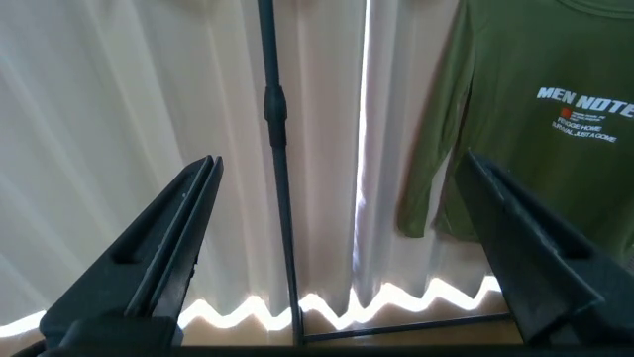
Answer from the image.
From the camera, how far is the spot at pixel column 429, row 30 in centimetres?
60.0 cm

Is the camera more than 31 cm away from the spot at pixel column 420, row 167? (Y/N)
Y

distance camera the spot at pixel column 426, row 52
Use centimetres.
62.4 cm

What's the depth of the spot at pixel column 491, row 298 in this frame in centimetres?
104.9 cm

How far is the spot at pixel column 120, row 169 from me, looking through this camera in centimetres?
73.9 cm

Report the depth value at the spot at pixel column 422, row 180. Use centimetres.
76.2 cm

